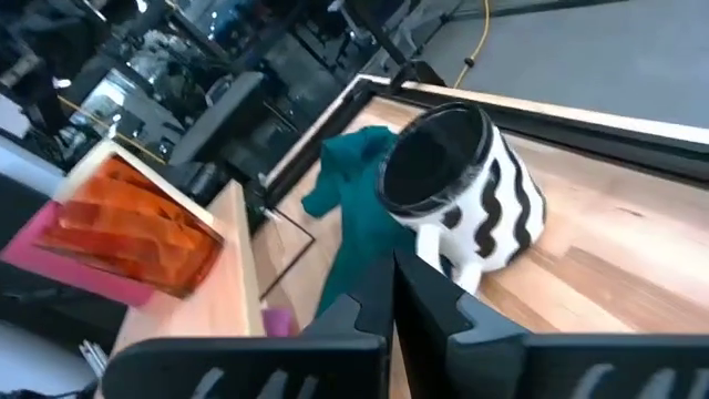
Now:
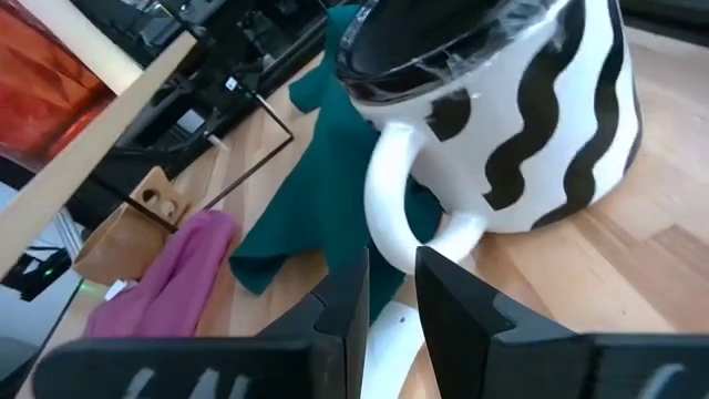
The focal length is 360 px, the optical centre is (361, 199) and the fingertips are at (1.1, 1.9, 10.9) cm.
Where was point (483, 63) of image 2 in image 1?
[463, 194]
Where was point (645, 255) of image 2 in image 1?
[564, 265]
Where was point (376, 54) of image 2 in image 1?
[403, 191]
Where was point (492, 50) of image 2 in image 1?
[465, 188]
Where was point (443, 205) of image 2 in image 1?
[453, 262]
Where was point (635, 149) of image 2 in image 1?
[544, 212]
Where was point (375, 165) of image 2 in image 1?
[419, 249]
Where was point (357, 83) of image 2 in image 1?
[401, 210]
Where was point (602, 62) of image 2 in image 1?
[513, 180]
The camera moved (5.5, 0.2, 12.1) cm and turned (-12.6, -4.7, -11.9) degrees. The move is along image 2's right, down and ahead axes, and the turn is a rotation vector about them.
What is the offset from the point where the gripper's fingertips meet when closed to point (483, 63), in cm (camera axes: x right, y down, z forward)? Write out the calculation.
In image 1: (463, 194)
Lens distortion: small
Without the rotation = (463, 194) rotated by (12.6, 4.7, 11.9) degrees = (505, 138)
Disparity in y = 138 - 63 = 75 px
Pixels from centre = 138 - 199 = -61 px
Depth = (focal length × move down - pixels from centre × move ahead) / disparity = (360 × 0.2 - (-61) × 12.1) / 75 = (72 - (-738.1)) / 75 = 810.1 / 75 = 10.8 cm
Right of the camera = (x - centre x) × depth / focal length = (483 - 361) × 10.8 / 360 = 3.7 cm
Down from the camera = (y - centre y) × depth / focal length = (63 - 199) × 10.8 / 360 = -4.1 cm
From the fingertips = (right, down, depth) - fingertips = (3.7, -4.1, 10.8) - (1.1, 1.9, 10.9) = (2.6, -6.0, -0.1) cm
Would closing now pinch that exact spot? no
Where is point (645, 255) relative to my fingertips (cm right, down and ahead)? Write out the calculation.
In image 1: (564, 265)
Lens distortion: small
Without the rotation = (564, 265) rotated by (12.6, 4.7, 11.9) degrees = (588, 231)
Disparity in x = 588 - 645 = -57 px
Pixels from centre = 588 - 361 = 227 px
Depth = (focal length × move right - pixels from centre × move ahead) / disparity = (360 × 5.5 - 227 × 12.1) / (-57) = (1980 - 2746.7) / (-57) = -766.7 / (-57) = 13.5 cm
Right of the camera ≈ 10.8 cm
Down from the camera ≈ 2.1 cm
From the fingertips = (right, down, depth) - fingertips = (10.8, 2.1, 13.5) - (1.1, 1.9, 10.9) = (9.7, 0.2, 2.6) cm
Would closing now pinch that exact spot? no
